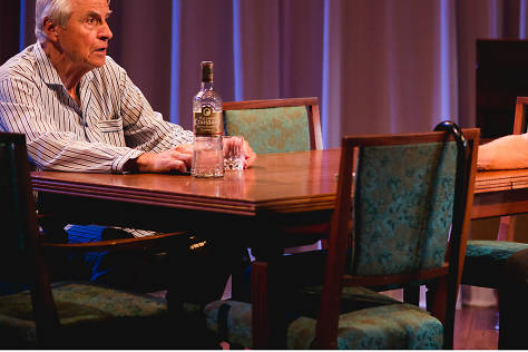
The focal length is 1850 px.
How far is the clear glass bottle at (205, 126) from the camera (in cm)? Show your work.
Edges: (207, 61), (207, 177)
True size ≈ 31.1 cm
Size in the image = 177 - 61 = 116 px
Depth = focal length * true size / size in the image = 1850 * 31.1 / 116 = 496.0 cm
